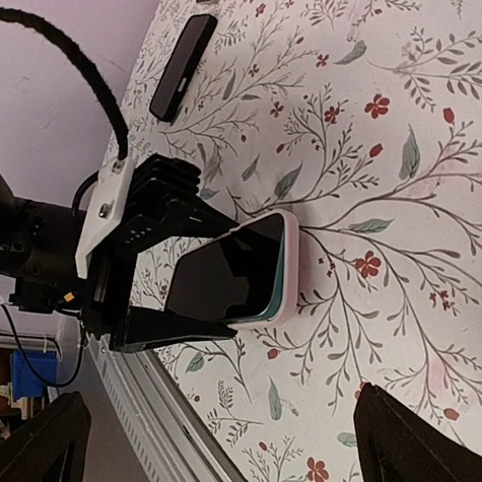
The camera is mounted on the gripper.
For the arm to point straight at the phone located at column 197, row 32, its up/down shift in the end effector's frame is 15 cm up.
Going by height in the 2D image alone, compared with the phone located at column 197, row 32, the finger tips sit lower.
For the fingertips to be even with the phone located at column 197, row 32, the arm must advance 39 cm.
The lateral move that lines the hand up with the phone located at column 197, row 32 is 2 cm to the left.
